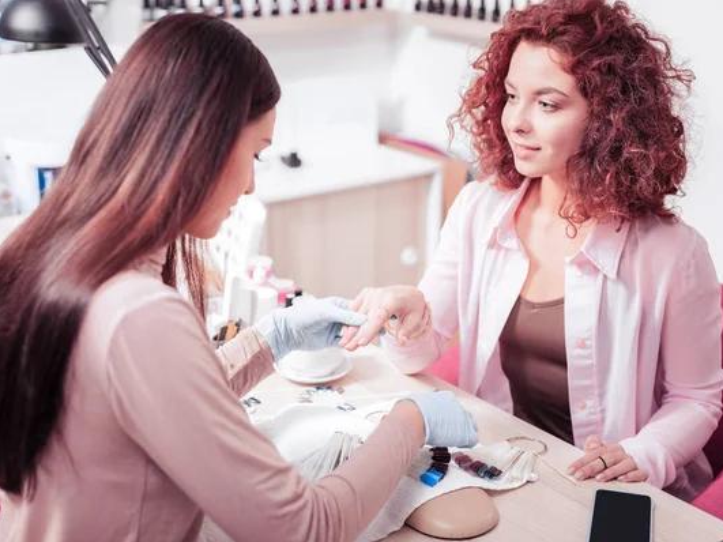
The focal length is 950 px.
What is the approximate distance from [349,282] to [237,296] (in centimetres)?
151

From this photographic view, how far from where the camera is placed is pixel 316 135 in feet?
11.2

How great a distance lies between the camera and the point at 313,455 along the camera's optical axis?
48.4 inches

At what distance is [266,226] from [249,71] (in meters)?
1.91

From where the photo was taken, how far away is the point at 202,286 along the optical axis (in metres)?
1.27

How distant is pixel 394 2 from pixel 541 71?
85.4 inches

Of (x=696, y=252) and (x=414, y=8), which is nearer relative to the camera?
(x=696, y=252)

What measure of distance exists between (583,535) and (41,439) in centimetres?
64

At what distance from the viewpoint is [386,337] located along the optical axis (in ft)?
5.20

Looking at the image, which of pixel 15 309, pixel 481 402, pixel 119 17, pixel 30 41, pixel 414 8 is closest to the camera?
pixel 15 309

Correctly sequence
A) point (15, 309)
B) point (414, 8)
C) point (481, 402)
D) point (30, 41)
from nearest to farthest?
point (15, 309)
point (481, 402)
point (30, 41)
point (414, 8)

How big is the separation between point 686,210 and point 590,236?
127cm

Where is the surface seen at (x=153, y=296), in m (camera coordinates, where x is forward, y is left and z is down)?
(0.90, 0.20, 0.02)

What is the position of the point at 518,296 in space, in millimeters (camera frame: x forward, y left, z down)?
(1678, -277, 45)

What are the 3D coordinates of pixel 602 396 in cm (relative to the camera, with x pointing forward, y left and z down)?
(162, -41, 22)

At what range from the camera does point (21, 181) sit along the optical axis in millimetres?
2577

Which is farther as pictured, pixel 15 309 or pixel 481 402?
pixel 481 402

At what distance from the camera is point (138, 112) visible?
0.93 m

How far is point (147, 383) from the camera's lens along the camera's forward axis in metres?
0.88

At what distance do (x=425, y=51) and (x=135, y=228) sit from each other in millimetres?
2758

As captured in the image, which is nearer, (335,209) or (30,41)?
(30,41)

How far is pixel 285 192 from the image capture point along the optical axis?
288 centimetres

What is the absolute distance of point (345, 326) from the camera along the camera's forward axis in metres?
1.44
